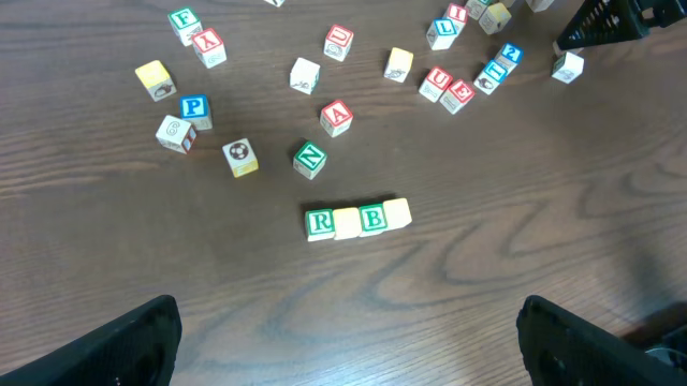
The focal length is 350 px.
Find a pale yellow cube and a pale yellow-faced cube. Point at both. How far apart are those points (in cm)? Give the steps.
Pale yellow cube: pixel (397, 209), depth ≈ 41.0 cm
Pale yellow-faced cube: pixel (347, 216), depth ≈ 39.7 cm
Difference in the image plane ≈ 6.0 cm
Depth difference = 41.0 - 39.7 = 1.3 cm
Distance = √(difference in the image plane² + depth difference²) = √(6.0² + 1.3²) = 6.1 cm
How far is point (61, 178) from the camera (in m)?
0.389
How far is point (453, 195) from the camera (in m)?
0.462
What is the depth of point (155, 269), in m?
0.377
